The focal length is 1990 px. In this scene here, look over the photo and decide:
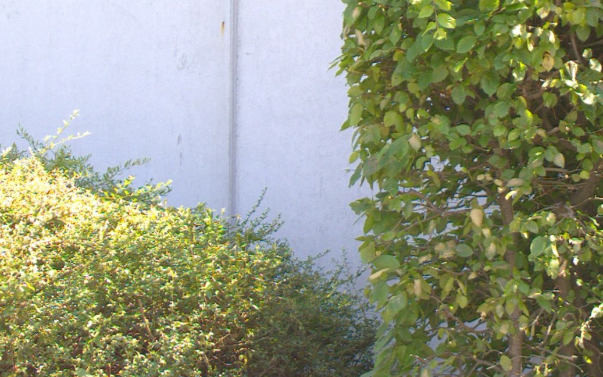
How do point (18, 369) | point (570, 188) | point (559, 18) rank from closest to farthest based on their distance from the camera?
point (559, 18), point (18, 369), point (570, 188)

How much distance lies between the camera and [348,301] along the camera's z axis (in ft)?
22.4

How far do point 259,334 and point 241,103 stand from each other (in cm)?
201

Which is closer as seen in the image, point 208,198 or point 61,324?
point 61,324

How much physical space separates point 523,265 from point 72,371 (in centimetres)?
126

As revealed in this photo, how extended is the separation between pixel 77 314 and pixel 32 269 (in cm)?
19

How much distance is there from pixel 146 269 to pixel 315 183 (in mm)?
2115

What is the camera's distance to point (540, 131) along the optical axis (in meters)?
4.99

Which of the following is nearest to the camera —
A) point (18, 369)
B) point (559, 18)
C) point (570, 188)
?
point (559, 18)

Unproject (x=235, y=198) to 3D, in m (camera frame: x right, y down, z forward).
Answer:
(-0.26, 0.04, 7.84)

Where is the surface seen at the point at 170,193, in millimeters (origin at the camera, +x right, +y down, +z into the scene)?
(-528, 20, 8019)

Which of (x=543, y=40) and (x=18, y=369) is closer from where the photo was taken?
(x=543, y=40)

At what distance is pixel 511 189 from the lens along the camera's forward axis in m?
4.95

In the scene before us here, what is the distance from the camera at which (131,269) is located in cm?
559

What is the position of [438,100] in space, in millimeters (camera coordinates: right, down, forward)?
(334, -213, 4895)

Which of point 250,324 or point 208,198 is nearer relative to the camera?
point 250,324

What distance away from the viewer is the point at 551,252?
4.88m

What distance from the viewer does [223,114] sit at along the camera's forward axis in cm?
787

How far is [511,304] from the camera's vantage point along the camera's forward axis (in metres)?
4.97

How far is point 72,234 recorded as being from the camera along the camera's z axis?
19.2 feet

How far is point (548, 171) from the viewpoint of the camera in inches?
208

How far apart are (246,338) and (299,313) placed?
1.33 ft

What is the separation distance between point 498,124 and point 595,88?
272 mm
